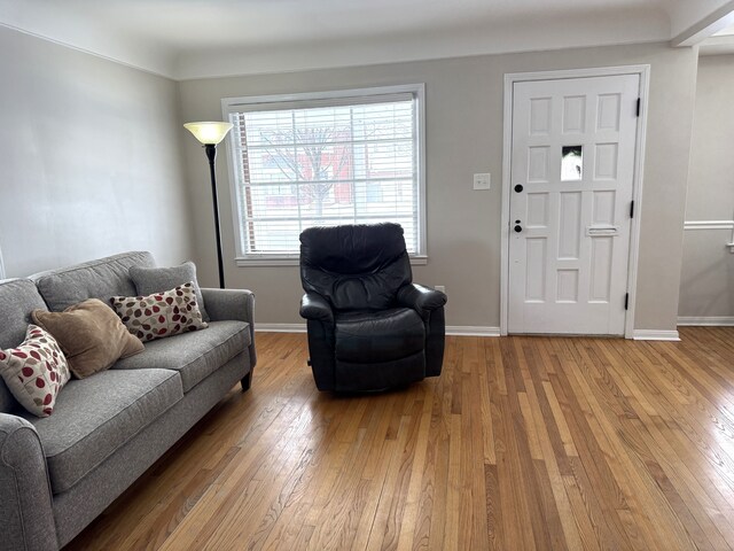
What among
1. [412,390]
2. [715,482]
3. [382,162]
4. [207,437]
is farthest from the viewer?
[382,162]

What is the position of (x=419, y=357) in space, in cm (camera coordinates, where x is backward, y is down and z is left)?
(-289, 49, -31)

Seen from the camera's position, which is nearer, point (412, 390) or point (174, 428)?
point (174, 428)

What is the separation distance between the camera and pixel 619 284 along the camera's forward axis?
374cm

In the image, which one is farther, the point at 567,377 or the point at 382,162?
the point at 382,162

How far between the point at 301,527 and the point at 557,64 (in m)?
3.45

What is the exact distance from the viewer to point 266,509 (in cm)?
194

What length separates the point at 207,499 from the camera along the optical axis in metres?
2.01

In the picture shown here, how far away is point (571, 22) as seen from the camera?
11.2ft

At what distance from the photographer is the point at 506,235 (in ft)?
12.5

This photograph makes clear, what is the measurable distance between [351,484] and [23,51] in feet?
9.39

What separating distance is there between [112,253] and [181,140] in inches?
51.4

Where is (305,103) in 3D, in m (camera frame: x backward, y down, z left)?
(-3.91, -1.40, 0.50)

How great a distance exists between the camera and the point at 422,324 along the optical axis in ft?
9.46

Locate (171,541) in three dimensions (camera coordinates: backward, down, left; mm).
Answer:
(-1778, 985, 726)

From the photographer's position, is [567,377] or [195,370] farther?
[567,377]

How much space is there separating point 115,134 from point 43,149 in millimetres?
645

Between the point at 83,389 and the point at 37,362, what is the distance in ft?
0.72

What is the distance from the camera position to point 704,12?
9.51 feet

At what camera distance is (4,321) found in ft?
6.59

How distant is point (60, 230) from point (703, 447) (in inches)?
144

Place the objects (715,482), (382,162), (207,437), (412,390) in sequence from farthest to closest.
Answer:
(382,162) → (412,390) → (207,437) → (715,482)

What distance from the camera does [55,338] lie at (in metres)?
2.11
